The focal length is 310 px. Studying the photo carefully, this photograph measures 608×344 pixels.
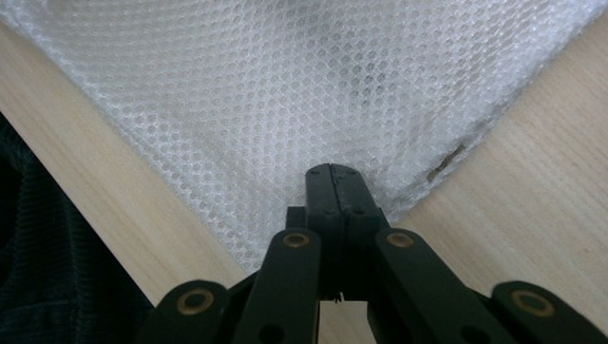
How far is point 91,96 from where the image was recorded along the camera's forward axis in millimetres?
120

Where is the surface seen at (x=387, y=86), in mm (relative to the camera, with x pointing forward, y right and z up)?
(96, 26, 26)

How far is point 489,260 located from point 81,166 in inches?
6.37

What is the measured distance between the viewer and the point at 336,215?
0.236 feet

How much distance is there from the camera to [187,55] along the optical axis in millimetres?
104

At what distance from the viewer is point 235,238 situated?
9.9 centimetres

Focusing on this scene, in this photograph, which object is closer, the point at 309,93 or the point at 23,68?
the point at 309,93

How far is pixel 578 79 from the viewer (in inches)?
4.05

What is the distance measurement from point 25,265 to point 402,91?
192 millimetres

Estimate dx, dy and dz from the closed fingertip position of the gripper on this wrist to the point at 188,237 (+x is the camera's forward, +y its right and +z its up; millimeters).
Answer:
(10, -54, -19)

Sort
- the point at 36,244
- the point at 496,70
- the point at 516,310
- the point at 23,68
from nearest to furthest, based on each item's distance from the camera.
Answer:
the point at 516,310 → the point at 496,70 → the point at 23,68 → the point at 36,244

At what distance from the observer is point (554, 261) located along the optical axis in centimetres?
10.4

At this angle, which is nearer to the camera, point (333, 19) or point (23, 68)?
point (333, 19)

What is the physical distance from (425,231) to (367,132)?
0.042 m

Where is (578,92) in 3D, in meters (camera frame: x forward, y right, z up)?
(0.103, 0.091, 0.026)

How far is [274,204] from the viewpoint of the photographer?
0.322ft

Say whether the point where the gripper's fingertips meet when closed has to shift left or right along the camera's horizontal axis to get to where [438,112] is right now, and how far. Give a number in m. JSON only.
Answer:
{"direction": "right", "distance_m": 0.031}

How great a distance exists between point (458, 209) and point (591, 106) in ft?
0.178

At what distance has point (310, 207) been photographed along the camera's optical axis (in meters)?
0.075

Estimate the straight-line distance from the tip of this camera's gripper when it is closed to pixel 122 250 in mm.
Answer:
87

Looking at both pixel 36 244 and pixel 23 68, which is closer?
pixel 23 68

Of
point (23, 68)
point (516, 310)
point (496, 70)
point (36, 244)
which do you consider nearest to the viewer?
point (516, 310)

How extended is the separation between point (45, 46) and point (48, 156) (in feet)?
0.148

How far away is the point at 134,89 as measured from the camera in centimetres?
10.9

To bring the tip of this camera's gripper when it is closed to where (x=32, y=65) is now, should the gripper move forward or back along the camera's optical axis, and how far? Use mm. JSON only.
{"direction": "forward", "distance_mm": 20}

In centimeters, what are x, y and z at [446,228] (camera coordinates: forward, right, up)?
(10.9, 5.0, -2.0)

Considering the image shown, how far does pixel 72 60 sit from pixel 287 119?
0.282 feet
